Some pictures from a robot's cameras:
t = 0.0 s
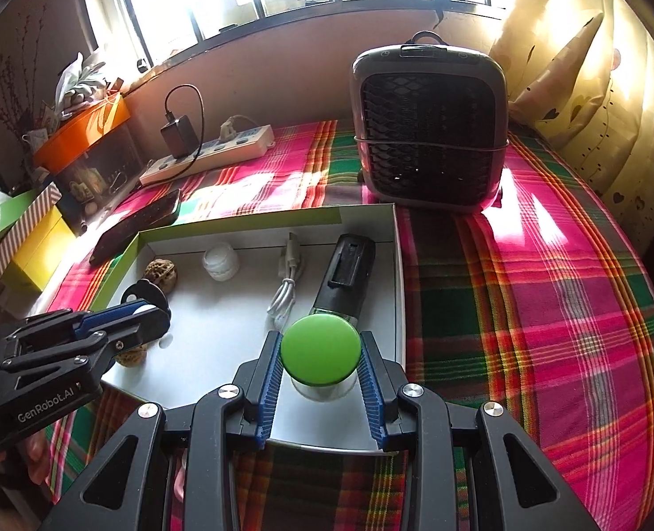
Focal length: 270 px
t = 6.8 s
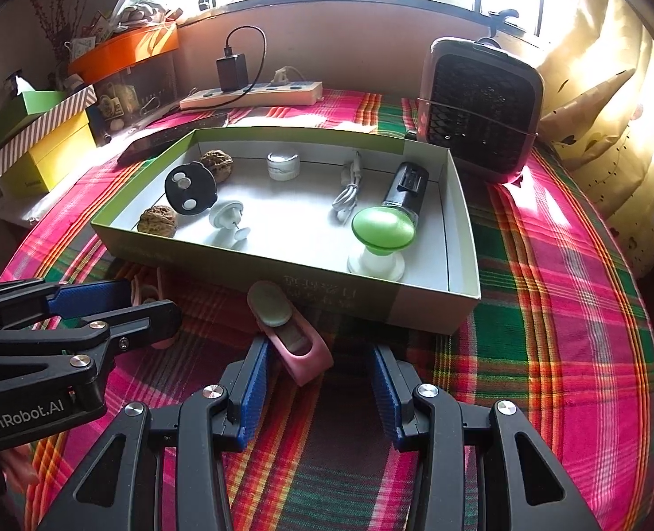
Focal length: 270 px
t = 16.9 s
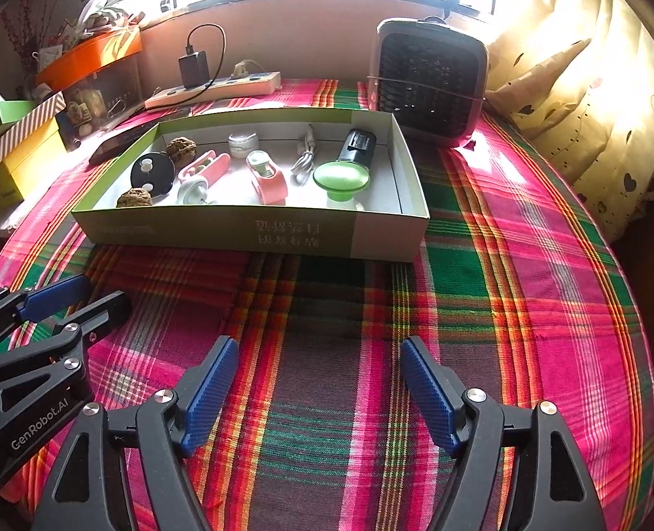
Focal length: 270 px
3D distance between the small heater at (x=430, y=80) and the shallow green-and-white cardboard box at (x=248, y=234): 8.5 in
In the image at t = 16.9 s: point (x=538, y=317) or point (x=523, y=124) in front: point (x=538, y=317)
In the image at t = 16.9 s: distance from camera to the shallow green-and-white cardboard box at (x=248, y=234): 5.5 in
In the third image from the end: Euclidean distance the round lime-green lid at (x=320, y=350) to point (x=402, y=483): 3.1 in
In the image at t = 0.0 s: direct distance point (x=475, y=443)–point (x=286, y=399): 4.0 in
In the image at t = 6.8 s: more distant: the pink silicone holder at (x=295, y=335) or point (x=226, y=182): point (x=226, y=182)
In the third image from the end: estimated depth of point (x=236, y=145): 13.8 in
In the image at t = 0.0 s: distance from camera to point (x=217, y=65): 15.3 in
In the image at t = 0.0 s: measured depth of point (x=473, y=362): 5.0 in
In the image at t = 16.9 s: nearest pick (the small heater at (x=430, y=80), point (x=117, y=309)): point (x=117, y=309)
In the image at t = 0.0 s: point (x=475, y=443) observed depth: 2.4 in
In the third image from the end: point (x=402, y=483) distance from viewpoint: 3.7 in
